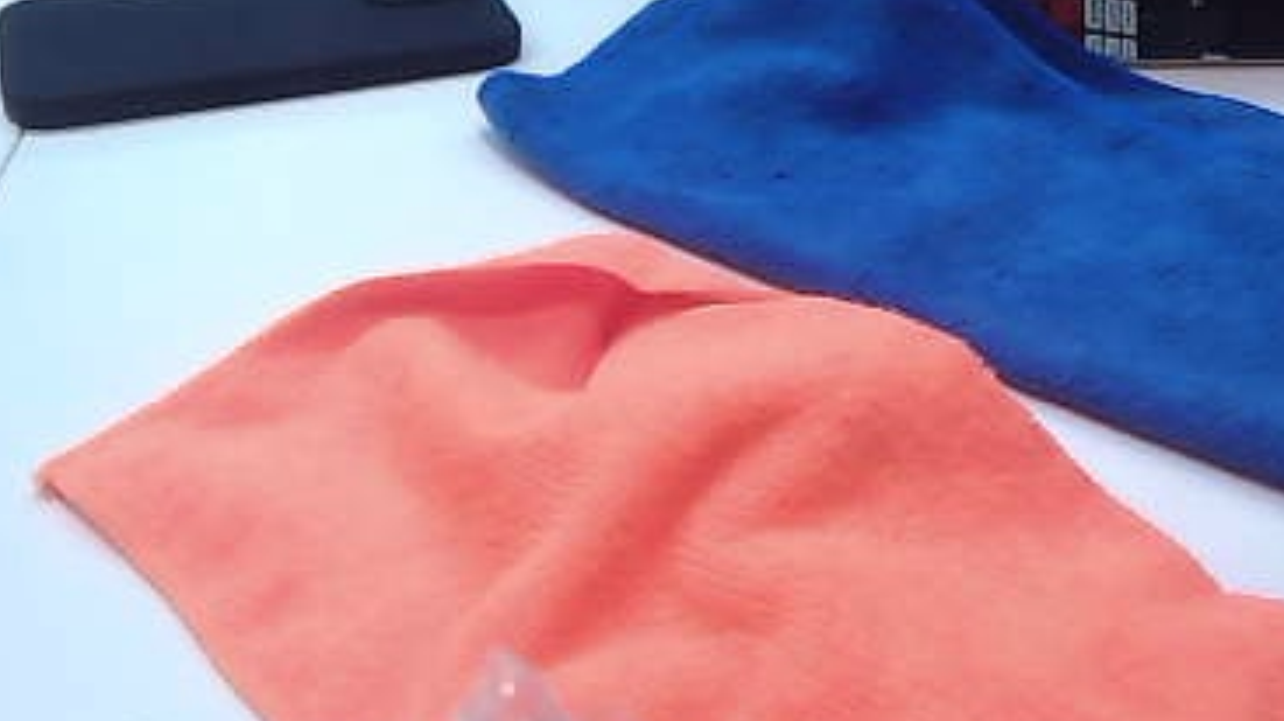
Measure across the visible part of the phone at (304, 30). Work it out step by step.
Real size ≈ 16.0 cm
Edges: (1, 68), (505, 5)
Apparent size = √((505 - 1)² + (68 - 5)²) = 508 px
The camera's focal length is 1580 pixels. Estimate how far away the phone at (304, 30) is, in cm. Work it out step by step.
Depth = focal length × real size / apparent size = 1580 × 16.0 / 508 = 49.8 cm
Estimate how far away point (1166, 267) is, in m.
0.405
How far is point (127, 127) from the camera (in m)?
0.479
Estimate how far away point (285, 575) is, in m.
0.311
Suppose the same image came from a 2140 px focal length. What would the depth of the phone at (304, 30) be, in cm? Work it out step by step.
Depth = focal length × real size / apparent size = 2140 × 16.0 / 508 = 67.4 cm
